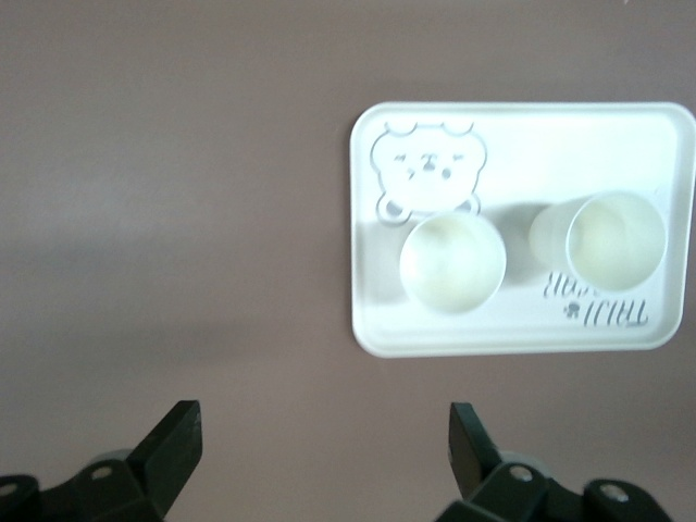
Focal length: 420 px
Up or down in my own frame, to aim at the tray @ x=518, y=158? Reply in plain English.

Up, as the camera sees it.

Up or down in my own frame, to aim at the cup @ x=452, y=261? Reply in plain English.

Up, as the camera sees it.

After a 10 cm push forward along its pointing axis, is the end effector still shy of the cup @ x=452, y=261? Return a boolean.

True

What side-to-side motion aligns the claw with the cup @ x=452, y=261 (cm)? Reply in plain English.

10.2 cm right.

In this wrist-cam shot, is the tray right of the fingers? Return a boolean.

True

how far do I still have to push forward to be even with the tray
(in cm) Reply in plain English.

I'd say 22.3 cm.

